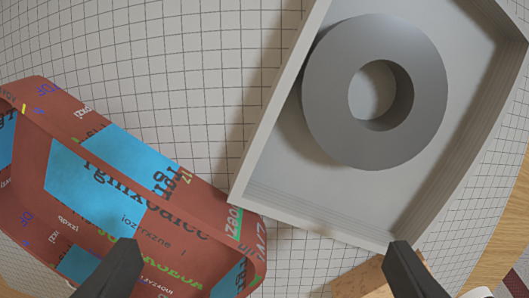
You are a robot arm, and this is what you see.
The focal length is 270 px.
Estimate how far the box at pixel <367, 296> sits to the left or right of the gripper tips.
right 6.9 cm
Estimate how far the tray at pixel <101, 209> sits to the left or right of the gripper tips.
left 10.7 cm
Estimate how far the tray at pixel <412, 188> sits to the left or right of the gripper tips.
right 9.0 cm
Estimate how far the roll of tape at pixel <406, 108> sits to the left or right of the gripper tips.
right 6.6 cm
